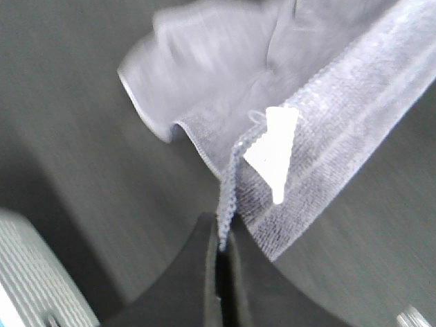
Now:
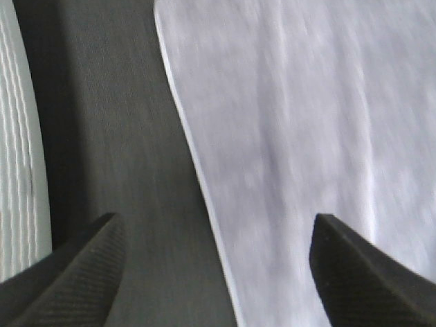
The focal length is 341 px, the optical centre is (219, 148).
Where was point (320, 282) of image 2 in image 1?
on the gripper
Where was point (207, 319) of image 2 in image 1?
out of view
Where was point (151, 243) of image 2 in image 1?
out of view
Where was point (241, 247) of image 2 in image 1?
out of view
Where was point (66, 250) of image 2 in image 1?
on the gripper
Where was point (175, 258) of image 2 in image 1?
out of view
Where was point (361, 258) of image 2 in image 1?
on the gripper
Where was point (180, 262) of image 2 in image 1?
out of view
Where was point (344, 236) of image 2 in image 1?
on the gripper
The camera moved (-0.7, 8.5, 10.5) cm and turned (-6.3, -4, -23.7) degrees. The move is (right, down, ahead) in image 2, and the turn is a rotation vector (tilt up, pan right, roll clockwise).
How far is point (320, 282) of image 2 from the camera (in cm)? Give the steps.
In image 1: it moves with the camera, so can't triangulate
Estimated depth ≈ 11.3 cm
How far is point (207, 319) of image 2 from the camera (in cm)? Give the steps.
In image 1: out of view, so can't triangulate
Estimated depth ≈ 26.4 cm
